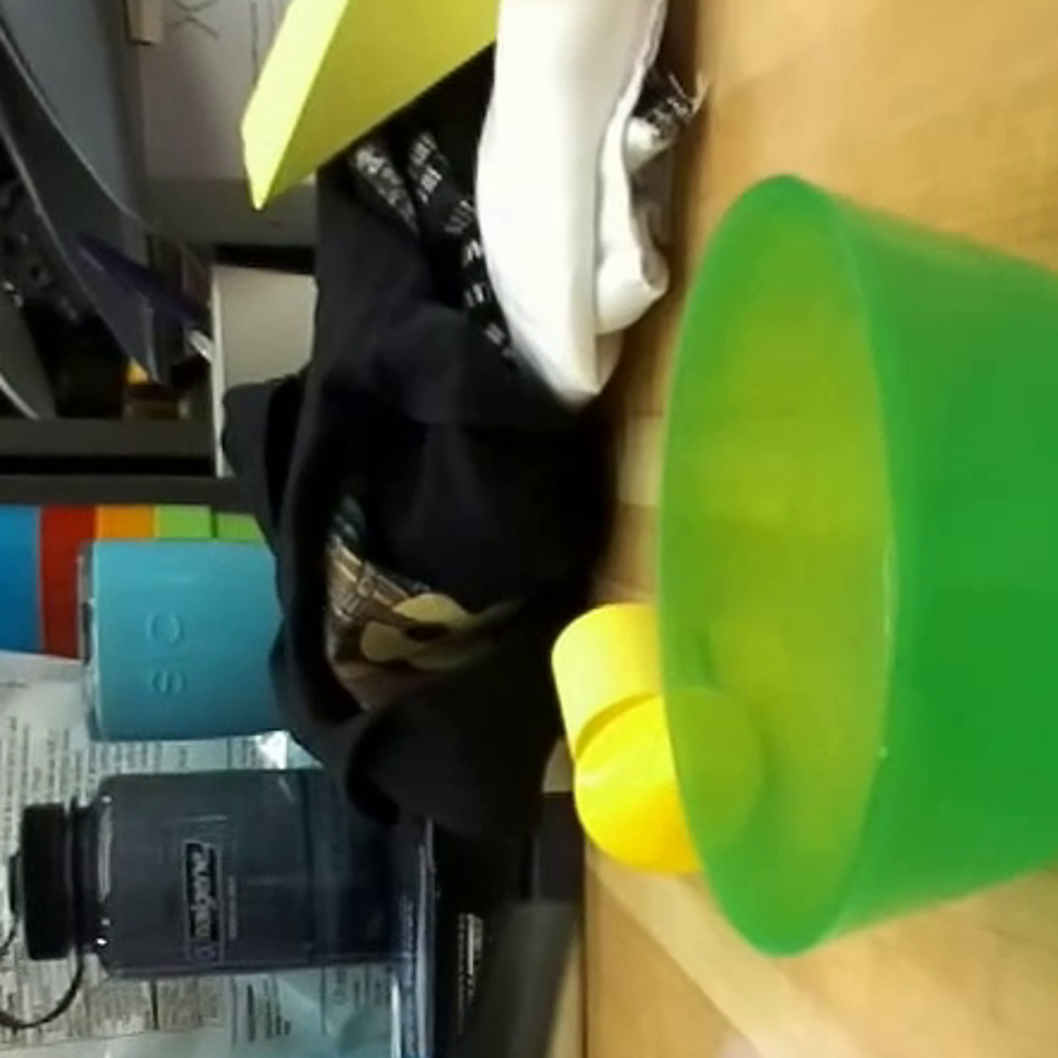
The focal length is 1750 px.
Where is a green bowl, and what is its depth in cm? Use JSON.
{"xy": [906, 466], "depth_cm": 22.0}
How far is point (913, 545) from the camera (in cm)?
22.0
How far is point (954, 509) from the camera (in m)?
0.223
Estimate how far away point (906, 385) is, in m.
0.222
